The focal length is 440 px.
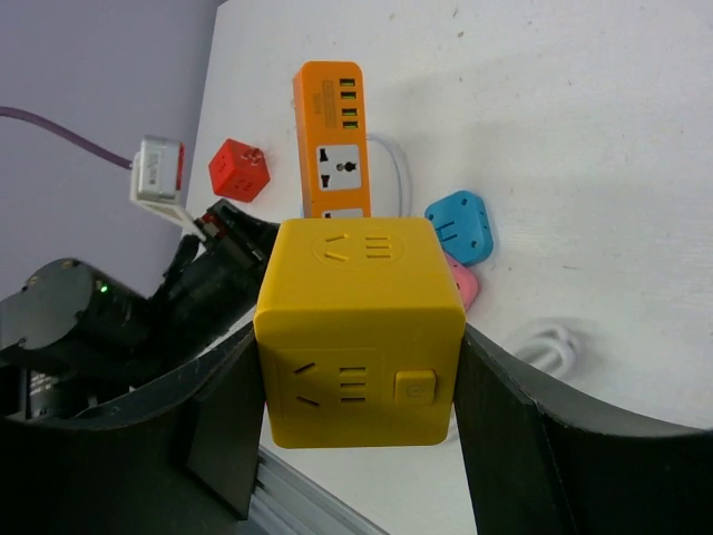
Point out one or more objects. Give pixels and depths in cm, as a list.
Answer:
- cube [357,311]: 11.4 cm

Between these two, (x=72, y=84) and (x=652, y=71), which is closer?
(x=652, y=71)

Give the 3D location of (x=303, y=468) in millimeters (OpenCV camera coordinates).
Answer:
(-73, 227, 511)

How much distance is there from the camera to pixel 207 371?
96 mm

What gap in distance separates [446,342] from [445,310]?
0.033 ft

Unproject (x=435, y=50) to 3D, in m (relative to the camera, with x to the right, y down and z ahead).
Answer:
(0.071, -0.227, 0.442)

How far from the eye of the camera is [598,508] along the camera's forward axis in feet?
0.19

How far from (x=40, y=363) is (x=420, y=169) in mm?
347

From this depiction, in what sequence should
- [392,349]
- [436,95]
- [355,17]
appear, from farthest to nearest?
[355,17] → [436,95] → [392,349]

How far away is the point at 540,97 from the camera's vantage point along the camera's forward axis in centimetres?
36.0

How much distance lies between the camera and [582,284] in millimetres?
323

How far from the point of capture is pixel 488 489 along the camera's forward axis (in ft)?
0.34

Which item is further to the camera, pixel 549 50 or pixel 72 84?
pixel 72 84

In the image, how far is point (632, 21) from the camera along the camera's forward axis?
318 mm

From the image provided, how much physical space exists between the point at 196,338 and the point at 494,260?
0.805ft

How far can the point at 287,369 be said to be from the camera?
0.12 metres

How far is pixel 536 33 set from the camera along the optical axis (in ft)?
1.21

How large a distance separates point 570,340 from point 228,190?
0.48m
